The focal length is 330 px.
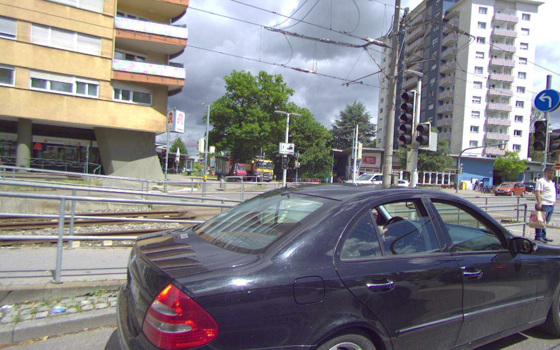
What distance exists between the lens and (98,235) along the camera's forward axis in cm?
775

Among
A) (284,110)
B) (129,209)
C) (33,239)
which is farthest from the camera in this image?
(284,110)

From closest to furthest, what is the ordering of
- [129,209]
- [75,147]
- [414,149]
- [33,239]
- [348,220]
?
[348,220]
[33,239]
[414,149]
[129,209]
[75,147]

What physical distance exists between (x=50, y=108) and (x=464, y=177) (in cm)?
6272

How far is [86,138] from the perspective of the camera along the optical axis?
2615cm

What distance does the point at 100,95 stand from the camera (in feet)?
75.3

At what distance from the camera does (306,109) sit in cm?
6682

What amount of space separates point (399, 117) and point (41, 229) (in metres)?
9.30

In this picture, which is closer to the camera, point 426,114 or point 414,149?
point 414,149

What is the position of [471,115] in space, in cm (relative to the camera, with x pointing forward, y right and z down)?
(6463, 3732, -1106)

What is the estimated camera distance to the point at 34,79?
851 inches

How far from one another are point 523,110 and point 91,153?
75528mm

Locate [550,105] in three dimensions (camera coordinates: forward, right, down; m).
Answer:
(9.10, 7.44, -1.84)

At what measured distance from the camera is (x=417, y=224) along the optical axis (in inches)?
148

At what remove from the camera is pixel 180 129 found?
24.7m

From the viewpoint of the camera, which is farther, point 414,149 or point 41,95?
point 41,95

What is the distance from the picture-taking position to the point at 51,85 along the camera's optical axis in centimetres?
2205

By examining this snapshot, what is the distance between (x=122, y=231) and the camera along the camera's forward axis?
8.02 meters

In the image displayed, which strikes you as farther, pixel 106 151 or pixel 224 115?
pixel 224 115

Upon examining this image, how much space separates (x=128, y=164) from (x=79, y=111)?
181 inches

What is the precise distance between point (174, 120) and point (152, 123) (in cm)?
181

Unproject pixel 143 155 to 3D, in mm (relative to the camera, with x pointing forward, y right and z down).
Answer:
(25243, -10210, -1375)

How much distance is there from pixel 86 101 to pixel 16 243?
18.4m
